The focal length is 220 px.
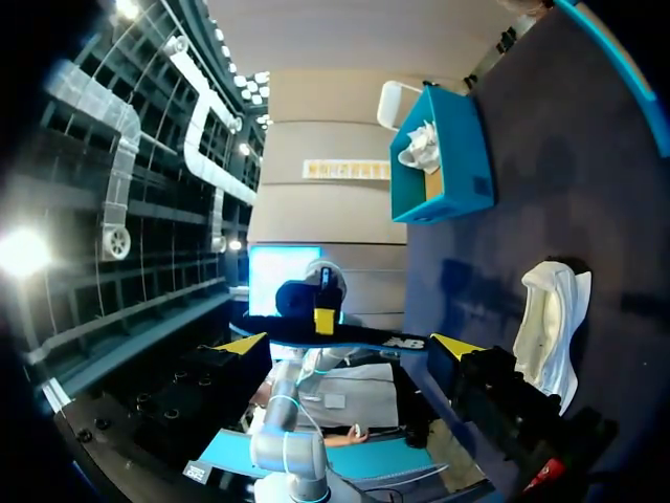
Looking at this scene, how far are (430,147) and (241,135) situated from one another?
7.02 m

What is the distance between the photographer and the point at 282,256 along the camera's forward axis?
186.7 cm

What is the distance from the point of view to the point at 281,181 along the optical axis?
7.065 feet

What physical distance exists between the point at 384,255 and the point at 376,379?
1268mm

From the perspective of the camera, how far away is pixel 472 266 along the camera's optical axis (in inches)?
19.66

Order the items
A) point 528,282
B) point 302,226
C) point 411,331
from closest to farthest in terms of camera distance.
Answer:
point 528,282 → point 411,331 → point 302,226

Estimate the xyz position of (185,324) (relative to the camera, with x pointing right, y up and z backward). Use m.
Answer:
(-4.090, -1.658, -4.191)

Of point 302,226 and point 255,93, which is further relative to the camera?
point 255,93

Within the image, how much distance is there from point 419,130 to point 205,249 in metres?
6.47

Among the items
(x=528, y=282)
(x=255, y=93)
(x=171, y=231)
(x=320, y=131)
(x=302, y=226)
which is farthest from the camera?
(x=255, y=93)

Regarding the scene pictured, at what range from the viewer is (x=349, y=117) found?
7.097 feet

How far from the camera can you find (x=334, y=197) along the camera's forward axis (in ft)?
7.09

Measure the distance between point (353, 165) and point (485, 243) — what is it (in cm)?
201.8

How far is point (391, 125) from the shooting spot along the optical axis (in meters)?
1.55

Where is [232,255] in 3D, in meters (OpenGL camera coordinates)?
(-3.577, 0.077, -6.073)

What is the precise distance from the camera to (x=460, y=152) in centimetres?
39.1

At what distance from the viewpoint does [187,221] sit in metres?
4.54

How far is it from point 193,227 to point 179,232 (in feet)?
1.75

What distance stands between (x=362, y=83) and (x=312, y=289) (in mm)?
2112

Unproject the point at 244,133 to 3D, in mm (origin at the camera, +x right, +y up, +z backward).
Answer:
(-3263, 3831, -5467)

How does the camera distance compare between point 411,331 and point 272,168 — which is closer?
point 411,331

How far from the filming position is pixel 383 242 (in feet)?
6.82

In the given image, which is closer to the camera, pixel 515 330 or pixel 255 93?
pixel 515 330
